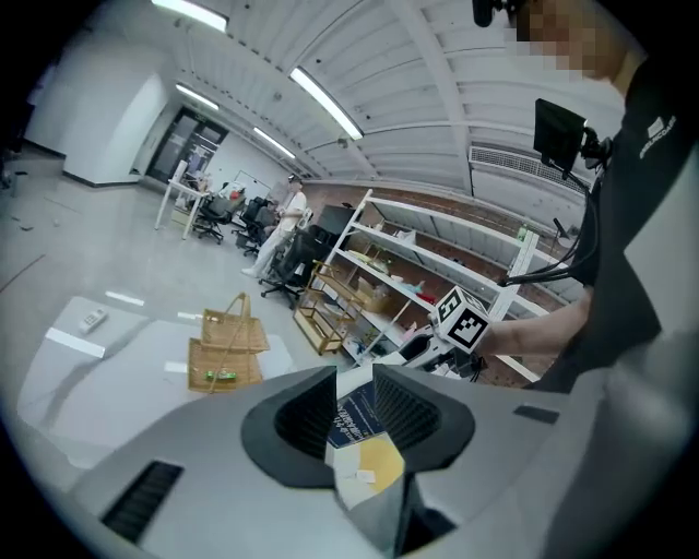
<question>So how far away from us is point <397, 198> in this picture in cm?</question>
<answer>Roughly 264 cm</answer>
<question>Which one is more in the foreground, point <284, 141> or point <390, 213>?</question>
<answer>Point <390, 213></answer>
<question>Between point <300, 297> and point <360, 309>, which is further from where the shot was taken?</question>
<answer>Point <300, 297></answer>
<question>What's the camera's distance to point <218, 295> in cm?</question>
<answer>Roughly 146 cm</answer>
